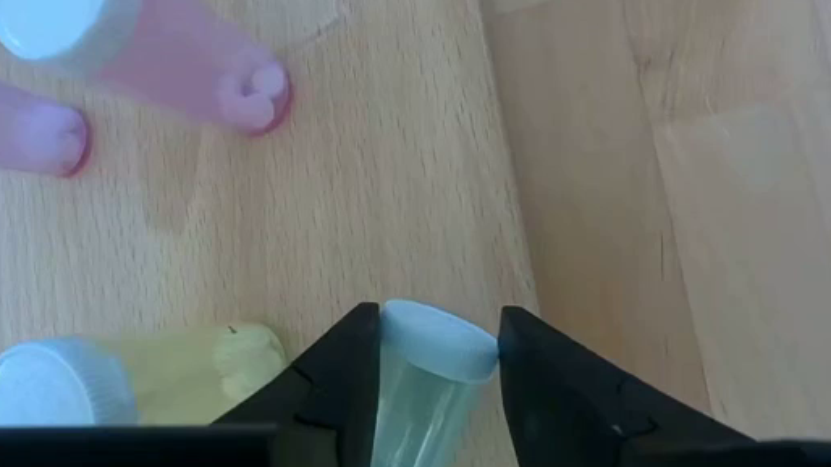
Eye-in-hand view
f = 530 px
Question: Does the yellowish bottle at (164,380) lie closer than 20 millimetres to the tips of the claw?
Answer: nope

Question: How far is the fingertip position from the round white cap at (445,346)? Tell me briefly.
Answer: Estimated at 4 millimetres.

